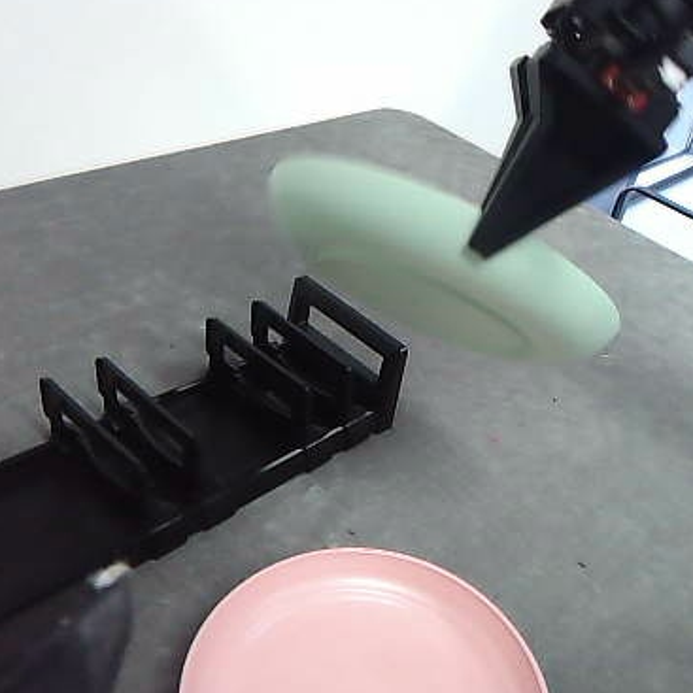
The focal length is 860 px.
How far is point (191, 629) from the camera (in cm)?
51.4
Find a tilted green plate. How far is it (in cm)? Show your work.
Location: (442, 259)
Endpoints: (269, 198), (615, 336)
Size in the image = √((615 - 269)² + (336 - 198)²) = 373 px
Real size ≈ 19.3 cm
Distance from the camera = focal length × real size / size in the image = 860 × 19.3 / 373 = 44.5 cm
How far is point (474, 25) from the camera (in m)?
1.291
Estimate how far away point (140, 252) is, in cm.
81.2
